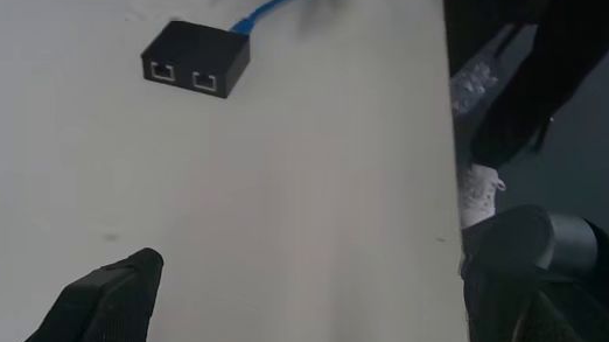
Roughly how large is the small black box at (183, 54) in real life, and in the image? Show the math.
True span ≈ 5.8 cm
Edges: (148, 47), (244, 68)
Apparent span = √((244 − 148)² + (68 − 47)²) = 98 px
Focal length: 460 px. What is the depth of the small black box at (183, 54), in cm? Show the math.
Depth = focal length × true span / apparent span = 460 × 5.8 / 98 = 27.2 cm
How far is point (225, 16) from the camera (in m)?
0.318
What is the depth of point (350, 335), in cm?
18.6
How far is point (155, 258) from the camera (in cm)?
10.3
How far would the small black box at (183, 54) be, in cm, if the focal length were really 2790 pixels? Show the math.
Depth = focal length × true span / apparent span = 2790 × 5.8 / 98 = 165.1 cm
